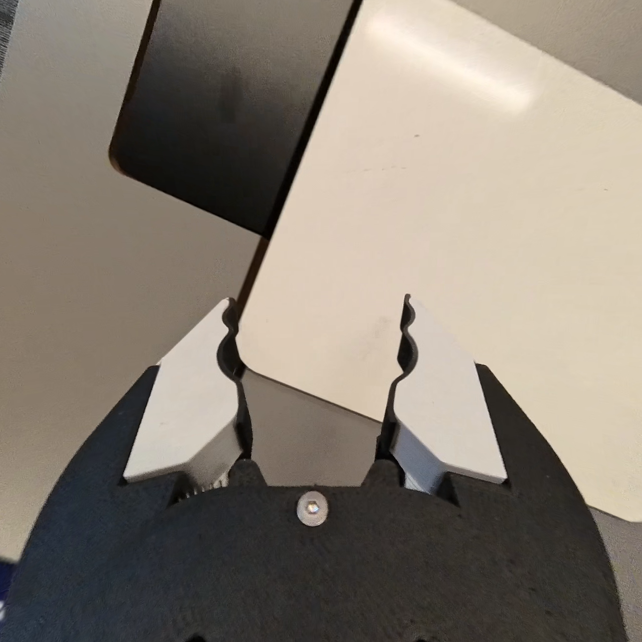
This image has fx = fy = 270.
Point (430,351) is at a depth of 93 millimetres.
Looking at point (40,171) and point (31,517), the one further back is point (31,517).
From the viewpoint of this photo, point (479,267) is 164 millimetres away.
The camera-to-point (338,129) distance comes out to 151 millimetres.
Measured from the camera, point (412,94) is 150 millimetres away.
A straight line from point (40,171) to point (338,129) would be 170 millimetres long.
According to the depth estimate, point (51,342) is 166 millimetres from the camera.
